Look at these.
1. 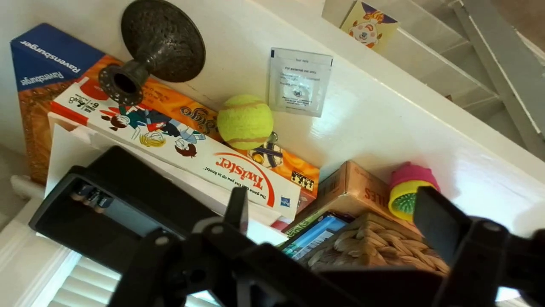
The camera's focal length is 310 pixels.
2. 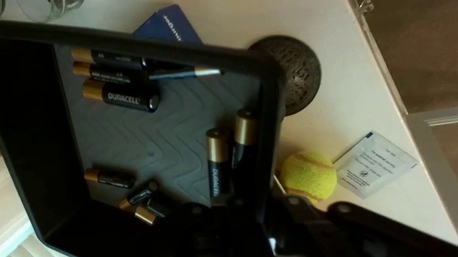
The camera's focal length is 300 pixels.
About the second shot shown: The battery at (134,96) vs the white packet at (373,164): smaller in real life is the battery.
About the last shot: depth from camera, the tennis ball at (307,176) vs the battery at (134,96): farther
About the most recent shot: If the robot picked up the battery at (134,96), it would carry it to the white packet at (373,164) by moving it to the right in the frame.
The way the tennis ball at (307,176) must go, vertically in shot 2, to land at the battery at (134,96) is up.
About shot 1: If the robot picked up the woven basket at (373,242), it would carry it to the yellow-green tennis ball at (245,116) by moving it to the left in the frame.
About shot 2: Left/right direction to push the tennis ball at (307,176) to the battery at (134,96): left.
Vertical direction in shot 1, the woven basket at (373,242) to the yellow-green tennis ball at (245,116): up.
